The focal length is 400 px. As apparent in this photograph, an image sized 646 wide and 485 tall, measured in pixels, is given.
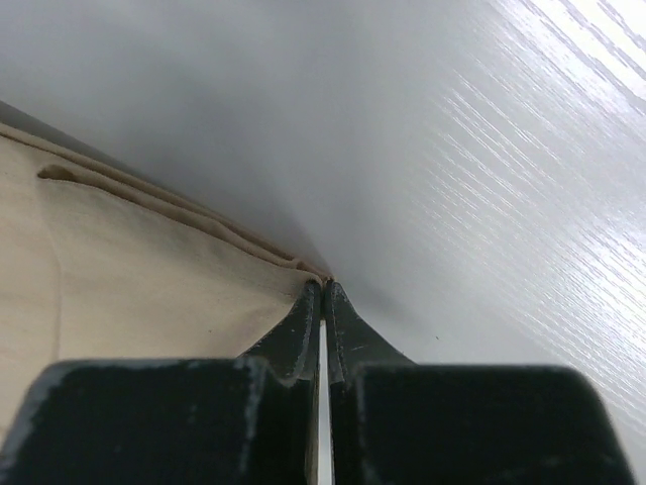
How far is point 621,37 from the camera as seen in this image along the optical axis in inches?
3.45

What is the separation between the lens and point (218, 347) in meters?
0.167

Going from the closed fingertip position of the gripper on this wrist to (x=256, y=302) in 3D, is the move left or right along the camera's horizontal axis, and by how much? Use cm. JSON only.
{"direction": "left", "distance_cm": 2.6}

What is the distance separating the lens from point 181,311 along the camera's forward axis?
0.159m

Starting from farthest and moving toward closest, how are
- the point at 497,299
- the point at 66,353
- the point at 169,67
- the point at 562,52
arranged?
1. the point at 66,353
2. the point at 497,299
3. the point at 169,67
4. the point at 562,52

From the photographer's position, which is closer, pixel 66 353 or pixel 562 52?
pixel 562 52

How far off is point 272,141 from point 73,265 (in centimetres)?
9.4

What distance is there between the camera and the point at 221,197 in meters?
0.139

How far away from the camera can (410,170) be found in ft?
0.386

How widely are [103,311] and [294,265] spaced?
0.086m

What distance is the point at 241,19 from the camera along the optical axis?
10.3cm

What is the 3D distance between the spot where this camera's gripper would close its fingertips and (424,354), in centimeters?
5.2

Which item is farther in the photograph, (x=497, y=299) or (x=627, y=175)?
(x=497, y=299)

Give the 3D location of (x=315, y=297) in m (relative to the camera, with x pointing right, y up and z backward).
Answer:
(-0.004, -0.016, -0.124)

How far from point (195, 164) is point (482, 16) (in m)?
0.095

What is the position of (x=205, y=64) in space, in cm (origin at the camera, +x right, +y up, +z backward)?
(-3.5, 5.2, -11.2)

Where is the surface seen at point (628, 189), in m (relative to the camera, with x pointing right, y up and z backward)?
(0.082, 0.015, -0.107)

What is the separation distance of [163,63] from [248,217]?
0.055 metres

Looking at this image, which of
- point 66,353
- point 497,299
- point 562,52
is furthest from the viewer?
point 66,353

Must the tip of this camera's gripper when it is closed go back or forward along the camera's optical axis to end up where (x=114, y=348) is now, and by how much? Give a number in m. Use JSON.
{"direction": "forward", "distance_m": 0.026}

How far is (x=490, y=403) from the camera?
3.2cm

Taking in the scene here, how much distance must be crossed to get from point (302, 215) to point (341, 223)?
14 millimetres

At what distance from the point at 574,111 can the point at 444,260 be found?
0.057m

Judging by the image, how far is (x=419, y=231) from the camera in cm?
12.9

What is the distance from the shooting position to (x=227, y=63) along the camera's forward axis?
0.111 meters

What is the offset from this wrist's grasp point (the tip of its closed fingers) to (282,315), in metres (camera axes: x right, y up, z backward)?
(-0.016, -0.010, -0.004)

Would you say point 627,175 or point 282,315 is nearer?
point 627,175
